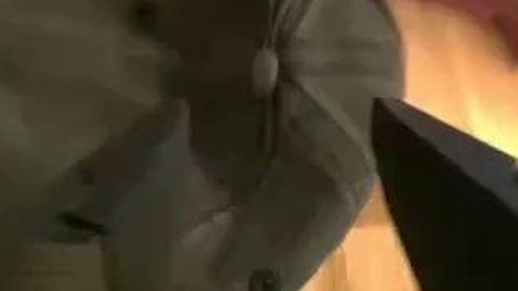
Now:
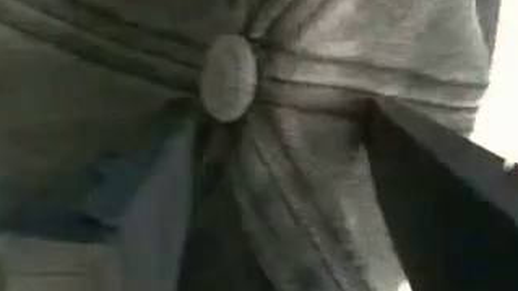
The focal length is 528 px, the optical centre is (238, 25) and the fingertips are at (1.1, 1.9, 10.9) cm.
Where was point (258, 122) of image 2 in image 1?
[288, 86]
